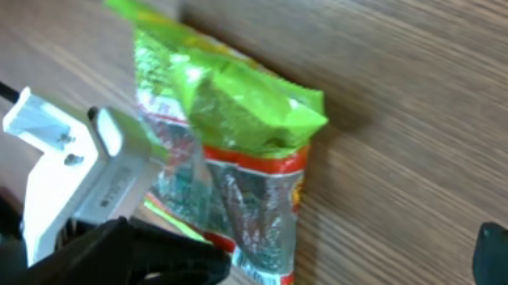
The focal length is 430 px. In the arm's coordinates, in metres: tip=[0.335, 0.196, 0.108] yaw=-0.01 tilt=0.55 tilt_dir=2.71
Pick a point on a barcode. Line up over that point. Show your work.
Barcode: pixel (267, 279)
Where the gripper would land: (428, 114)
Error right in the image ≈ -0.080 m
Error up in the image ≈ -0.106 m
Image right, in the arm's axes = (cos(yaw), sin(yaw)) = (cos(-0.01), sin(-0.01)) = (1.000, -0.010)
Image up, in the arm's axes = (-sin(yaw), cos(yaw)) = (0.010, 1.000)
Move = error right × image right + error up × image up = -0.080 × (1.000, -0.010) + (-0.106) × (0.010, 1.000) = (-0.081, -0.105) m
New position = tip + move = (0.335, 0.196) + (-0.081, -0.105) = (0.254, 0.091) m
Length of the move = √((-0.081)² + (-0.105)²) = 0.133 m
Lined up before moving (within 0.02 m)? 0.133 ≥ 0.02, so no
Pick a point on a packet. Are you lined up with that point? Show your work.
Packet: pixel (235, 120)
Where the gripper would land: (428, 114)
Error right in the image ≈ -0.092 m
Error up in the image ≈ -0.010 m
Image right, in the arm's axes = (cos(yaw), sin(yaw)) = (cos(-0.01), sin(-0.01)) = (1.000, -0.010)
Image up, in the arm's axes = (-sin(yaw), cos(yaw)) = (0.010, 1.000)
Move = error right × image right + error up × image up = -0.092 × (1.000, -0.010) + (-0.010) × (0.010, 1.000) = (-0.092, -0.009) m
New position = tip + move = (0.335, 0.196) + (-0.092, -0.009) = (0.243, 0.187) m
Length of the move = √((-0.092)² + (-0.009)²) = 0.092 m
Lined up (within 0.02 m)? 0.092 ≥ 0.02, so no
